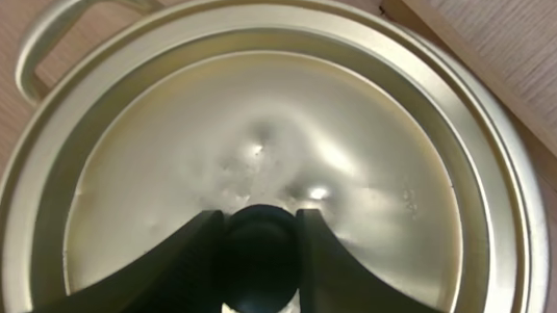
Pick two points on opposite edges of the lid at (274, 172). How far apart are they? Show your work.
Actual span ≈ 17.2 cm
Edge pixels: (20, 142), (541, 204)
Span in the image = sqrt((541 - 20)^2 + (204 - 142)^2) = 525 px
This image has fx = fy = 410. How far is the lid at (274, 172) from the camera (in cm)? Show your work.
Depth = focal length * actual span / span in the image = 410 * 17.2 / 525 = 13.4 cm
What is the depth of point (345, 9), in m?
0.14
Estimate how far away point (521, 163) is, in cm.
13.4
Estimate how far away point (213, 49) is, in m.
0.14
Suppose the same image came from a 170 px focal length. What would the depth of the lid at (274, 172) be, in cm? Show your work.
Depth = focal length * actual span / span in the image = 170 * 17.2 / 525 = 5.6 cm
